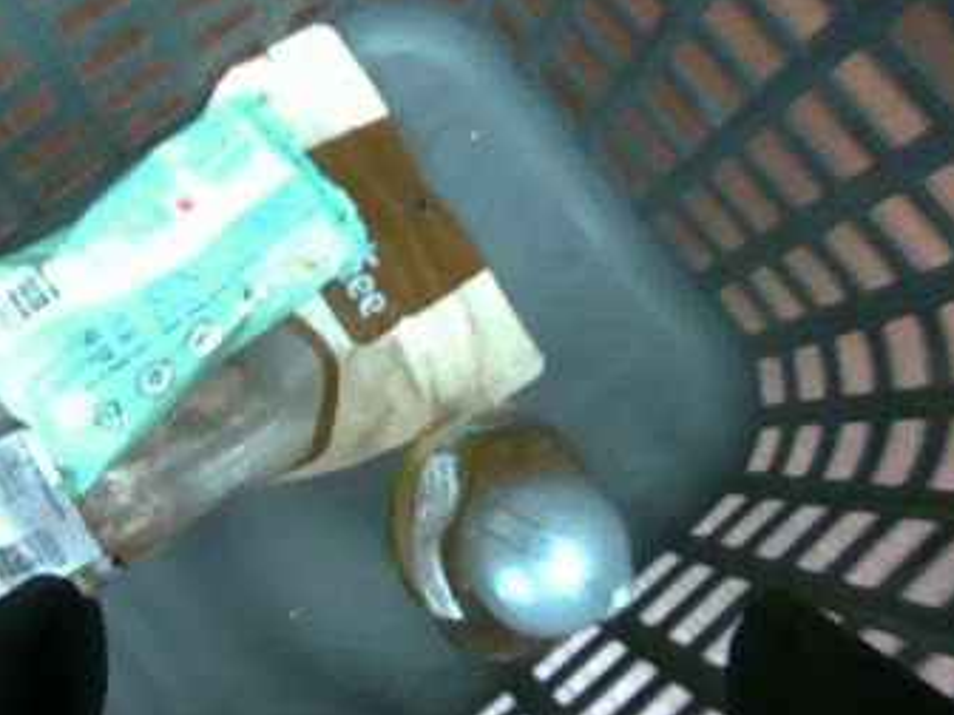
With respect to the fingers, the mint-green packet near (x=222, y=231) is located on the left.
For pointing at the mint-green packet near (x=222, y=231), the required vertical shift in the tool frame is down.
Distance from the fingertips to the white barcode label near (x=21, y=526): 9.1 in.
